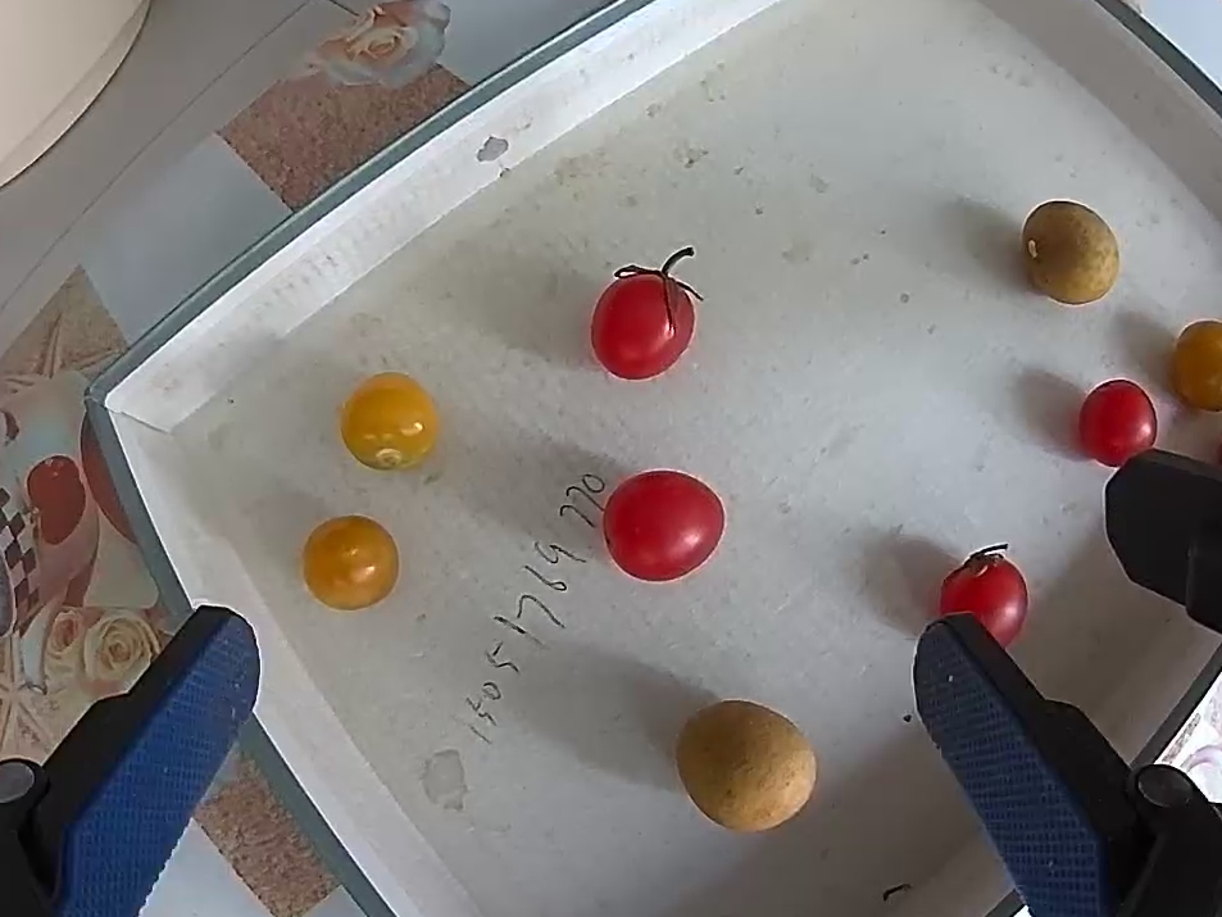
Query: Approaching the red cherry tomato seen at (663,520) to sweep it over to the yellow tomato seen at (385,421): come at it from the right or left, in camera terms?
Result: right
Query: On the horizontal interval spanning the centers of the red cherry tomato seen at (663,520) and the yellow tomato seen at (385,421), which end, right or left, is the red cherry tomato seen at (663,520) at?
Result: right
Query: If this photo were rotated 360 degrees, which side would the white tray seen at (841,103) be on, right or left?
Result: right
Query: If the photo were flipped horizontally, which side would the white tray seen at (841,103) be on, left or right?
Result: left
